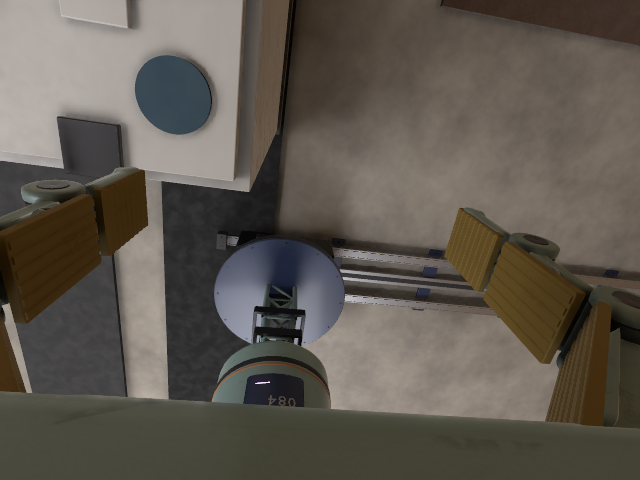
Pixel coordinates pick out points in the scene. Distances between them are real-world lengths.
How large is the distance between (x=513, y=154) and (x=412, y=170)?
41.4 cm

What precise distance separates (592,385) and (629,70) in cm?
176.8

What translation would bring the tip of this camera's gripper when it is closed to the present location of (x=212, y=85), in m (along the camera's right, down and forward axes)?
(-0.125, -0.178, 0.227)

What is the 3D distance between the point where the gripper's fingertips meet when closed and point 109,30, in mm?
382

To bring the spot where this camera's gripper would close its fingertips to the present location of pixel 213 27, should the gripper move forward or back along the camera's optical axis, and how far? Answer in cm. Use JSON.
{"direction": "forward", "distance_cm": 20.2}

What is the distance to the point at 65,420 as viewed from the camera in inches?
1.09

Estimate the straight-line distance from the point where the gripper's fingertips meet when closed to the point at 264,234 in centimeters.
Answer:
118.0

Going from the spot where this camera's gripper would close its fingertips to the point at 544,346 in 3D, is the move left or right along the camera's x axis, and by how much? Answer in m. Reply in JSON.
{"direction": "right", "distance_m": 0.092}

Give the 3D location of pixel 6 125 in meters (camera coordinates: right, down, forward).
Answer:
(-0.393, -0.143, 0.430)

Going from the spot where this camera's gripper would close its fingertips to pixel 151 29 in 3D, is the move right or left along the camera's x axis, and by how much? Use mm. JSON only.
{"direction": "left", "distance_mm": 187}

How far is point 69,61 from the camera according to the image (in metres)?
0.41

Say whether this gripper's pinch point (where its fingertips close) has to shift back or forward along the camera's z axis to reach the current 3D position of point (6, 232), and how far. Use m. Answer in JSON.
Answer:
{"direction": "back", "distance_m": 0.097}

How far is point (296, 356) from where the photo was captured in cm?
83.6

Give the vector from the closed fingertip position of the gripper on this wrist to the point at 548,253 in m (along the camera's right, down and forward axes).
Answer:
(0.109, 0.020, -0.047)

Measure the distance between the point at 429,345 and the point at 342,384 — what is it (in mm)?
506

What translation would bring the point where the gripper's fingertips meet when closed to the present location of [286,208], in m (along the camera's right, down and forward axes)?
(-0.130, -0.116, 1.225)

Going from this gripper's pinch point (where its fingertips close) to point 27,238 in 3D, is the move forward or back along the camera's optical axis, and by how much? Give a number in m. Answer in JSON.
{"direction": "back", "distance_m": 0.092}

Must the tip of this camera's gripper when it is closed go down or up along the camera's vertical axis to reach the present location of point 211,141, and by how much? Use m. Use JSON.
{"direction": "up", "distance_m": 0.116}

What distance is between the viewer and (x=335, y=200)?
1424 millimetres

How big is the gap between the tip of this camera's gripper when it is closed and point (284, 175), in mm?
1201
